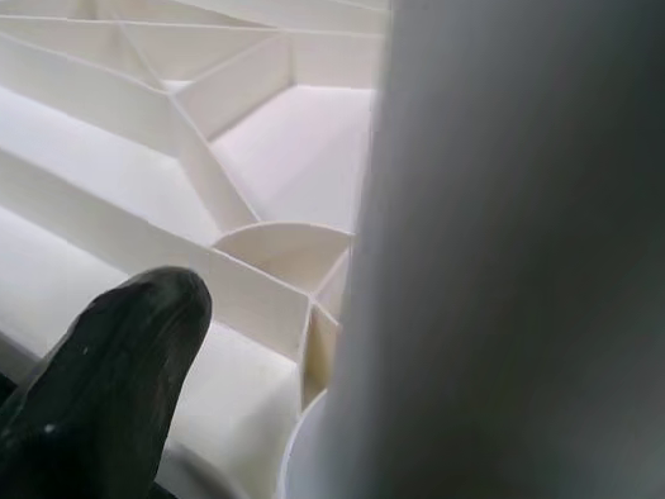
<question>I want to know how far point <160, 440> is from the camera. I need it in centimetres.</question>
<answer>7.6</answer>
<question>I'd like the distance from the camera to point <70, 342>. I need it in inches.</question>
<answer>2.6</answer>
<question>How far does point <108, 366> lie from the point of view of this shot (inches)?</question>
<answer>2.5</answer>
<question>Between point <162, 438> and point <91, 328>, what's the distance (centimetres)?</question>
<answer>2.1</answer>
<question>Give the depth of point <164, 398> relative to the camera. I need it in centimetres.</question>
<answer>7.6</answer>
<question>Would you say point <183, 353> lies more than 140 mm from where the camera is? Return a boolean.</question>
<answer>False</answer>
